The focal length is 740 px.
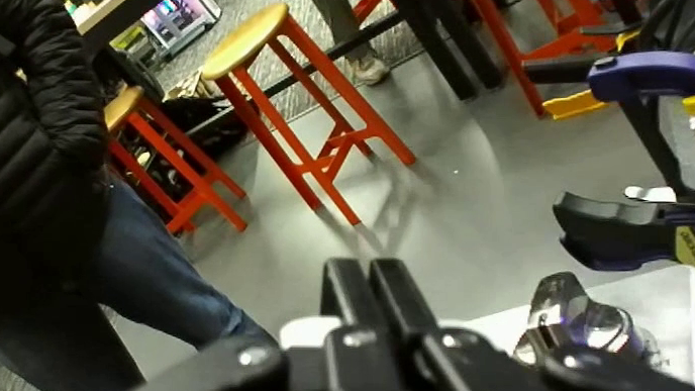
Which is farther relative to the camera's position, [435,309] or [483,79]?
[483,79]

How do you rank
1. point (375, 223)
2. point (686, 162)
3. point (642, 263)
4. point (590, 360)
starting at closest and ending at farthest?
1. point (590, 360)
2. point (686, 162)
3. point (642, 263)
4. point (375, 223)

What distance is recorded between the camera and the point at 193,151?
9.781 feet

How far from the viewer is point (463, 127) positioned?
102.33 inches

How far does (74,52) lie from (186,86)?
113.31 inches

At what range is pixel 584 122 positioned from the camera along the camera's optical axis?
7.283 ft

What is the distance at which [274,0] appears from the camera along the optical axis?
15.130 feet

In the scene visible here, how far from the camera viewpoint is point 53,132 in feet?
3.848

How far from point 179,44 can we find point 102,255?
407.9cm

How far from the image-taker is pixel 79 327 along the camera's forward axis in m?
1.330

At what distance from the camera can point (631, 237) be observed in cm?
56.8

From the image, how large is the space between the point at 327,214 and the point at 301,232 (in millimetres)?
118

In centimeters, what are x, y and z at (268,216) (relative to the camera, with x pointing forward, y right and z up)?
(298.8, -32.4, -8.6)

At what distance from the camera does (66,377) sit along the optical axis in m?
1.343

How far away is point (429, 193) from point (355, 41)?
891 millimetres

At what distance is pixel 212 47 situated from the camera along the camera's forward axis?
475.9cm

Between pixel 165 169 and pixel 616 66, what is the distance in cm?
296.5

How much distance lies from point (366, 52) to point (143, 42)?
2346 millimetres

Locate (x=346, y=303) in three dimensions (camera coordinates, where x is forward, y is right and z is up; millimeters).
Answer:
(146, 0, -21)

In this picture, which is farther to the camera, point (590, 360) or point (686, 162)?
point (686, 162)

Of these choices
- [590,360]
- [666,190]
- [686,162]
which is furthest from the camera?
[666,190]

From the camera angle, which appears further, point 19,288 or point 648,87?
point 19,288

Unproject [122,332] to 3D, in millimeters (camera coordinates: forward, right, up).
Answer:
(2906, -914, -560)
